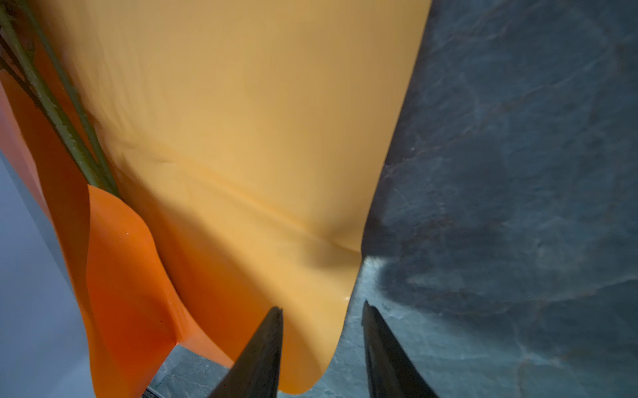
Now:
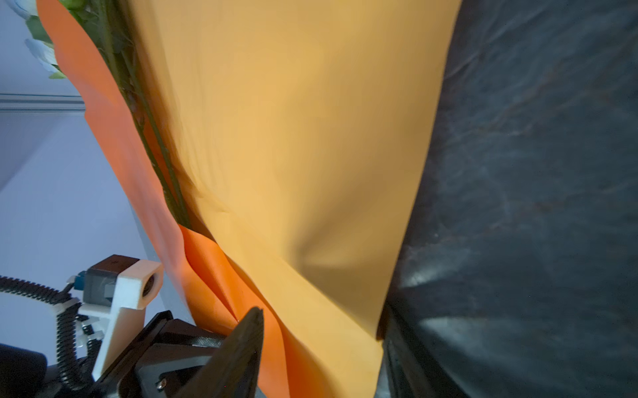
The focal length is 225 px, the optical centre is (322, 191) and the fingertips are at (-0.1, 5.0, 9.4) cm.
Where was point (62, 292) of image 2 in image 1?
out of view
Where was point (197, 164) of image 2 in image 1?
[128, 103]
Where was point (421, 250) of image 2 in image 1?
[397, 166]
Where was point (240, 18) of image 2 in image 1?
out of view
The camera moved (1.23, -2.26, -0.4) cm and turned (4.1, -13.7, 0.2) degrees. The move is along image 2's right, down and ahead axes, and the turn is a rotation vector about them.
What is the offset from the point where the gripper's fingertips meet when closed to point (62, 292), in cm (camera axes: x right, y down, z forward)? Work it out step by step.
In image 1: out of view, so can't triangulate
Depth by eye ≈ 18.7 cm
Right of the camera ≈ -21.7 cm
Down from the camera ≈ 7.9 cm
From the fingertips = (right, down, depth) - fingertips = (-21.7, 7.9, 18.7) - (-0.1, 5.0, 9.4) = (-21.6, 2.9, 9.3) cm
If I closed now, would that point be between the fingertips? no
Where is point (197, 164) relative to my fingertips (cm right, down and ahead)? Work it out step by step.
In image 1: (128, 103)
Lens distortion: small, but non-square pixels can throw off triangulation
Depth by eye ≈ 17.0 cm
Right of the camera ≈ -9.5 cm
Down from the camera ≈ -1.9 cm
From the fingertips = (right, down, depth) - fingertips = (-9.5, -1.9, 17.0) - (-0.1, 5.0, 9.4) = (-9.4, -6.9, 7.6) cm
If I closed now, would that point be between the fingertips? no
